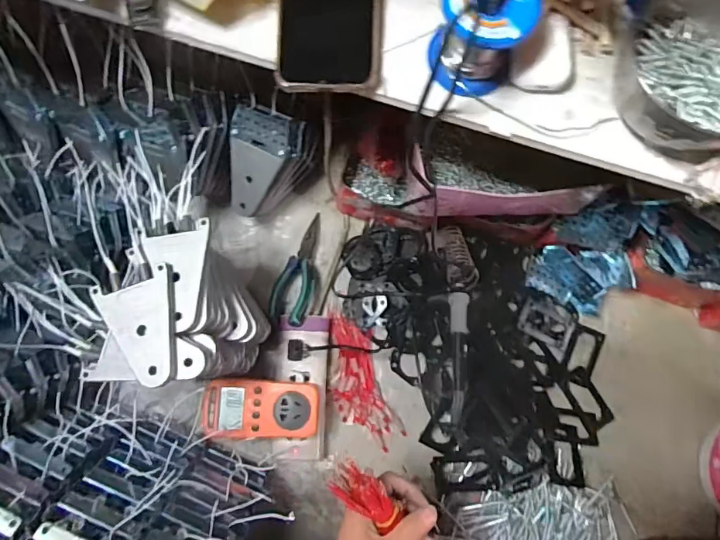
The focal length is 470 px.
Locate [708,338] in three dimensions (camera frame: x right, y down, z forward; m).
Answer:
(0.452, 0.089, 0.609)

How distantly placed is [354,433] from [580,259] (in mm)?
358

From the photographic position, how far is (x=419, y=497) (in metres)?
0.41

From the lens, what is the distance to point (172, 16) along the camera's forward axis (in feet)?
1.18

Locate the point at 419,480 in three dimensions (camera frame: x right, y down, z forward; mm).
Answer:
(71, 254, 568)

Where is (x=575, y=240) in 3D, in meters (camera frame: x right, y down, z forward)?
(0.265, -0.037, 0.579)

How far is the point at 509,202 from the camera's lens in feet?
1.77

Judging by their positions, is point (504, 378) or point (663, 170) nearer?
point (663, 170)

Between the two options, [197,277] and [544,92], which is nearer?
[544,92]

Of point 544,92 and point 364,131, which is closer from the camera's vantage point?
point 544,92

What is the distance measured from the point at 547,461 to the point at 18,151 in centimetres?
73.0

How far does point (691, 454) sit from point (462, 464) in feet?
0.93

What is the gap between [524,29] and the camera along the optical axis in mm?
303

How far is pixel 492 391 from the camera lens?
585mm

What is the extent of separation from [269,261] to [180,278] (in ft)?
0.67

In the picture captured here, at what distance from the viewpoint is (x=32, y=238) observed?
442 mm

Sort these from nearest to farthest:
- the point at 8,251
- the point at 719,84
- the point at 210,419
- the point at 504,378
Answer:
the point at 719,84 → the point at 8,251 → the point at 210,419 → the point at 504,378

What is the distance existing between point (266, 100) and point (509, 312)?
394 mm

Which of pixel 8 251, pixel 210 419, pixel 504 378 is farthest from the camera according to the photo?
pixel 504 378

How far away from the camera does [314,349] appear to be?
0.58 meters

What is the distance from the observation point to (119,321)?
410 millimetres

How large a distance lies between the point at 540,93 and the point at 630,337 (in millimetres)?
408

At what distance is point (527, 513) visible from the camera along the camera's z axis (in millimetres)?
549
